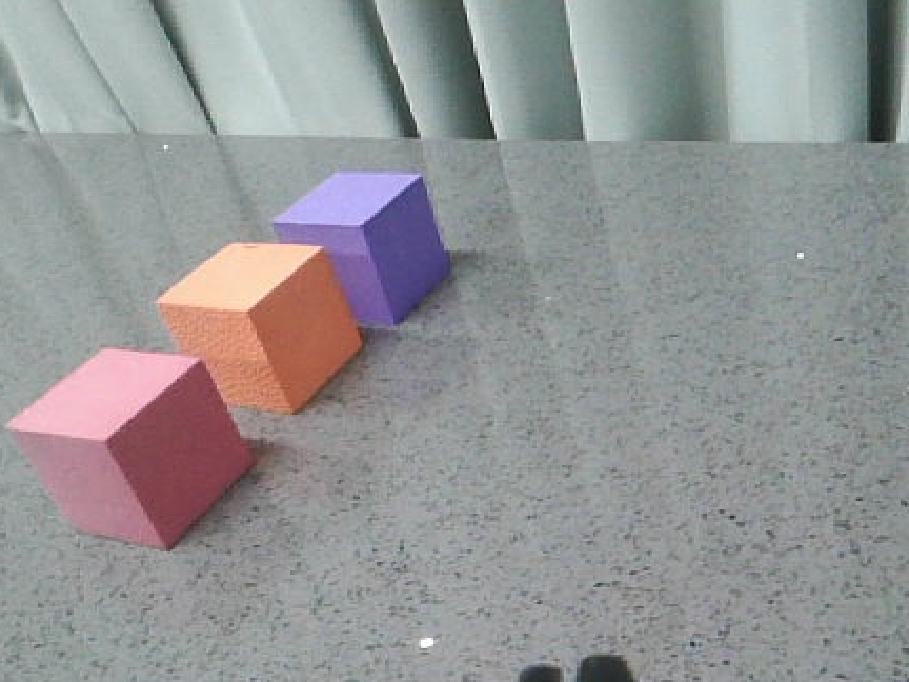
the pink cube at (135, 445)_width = 84mm.
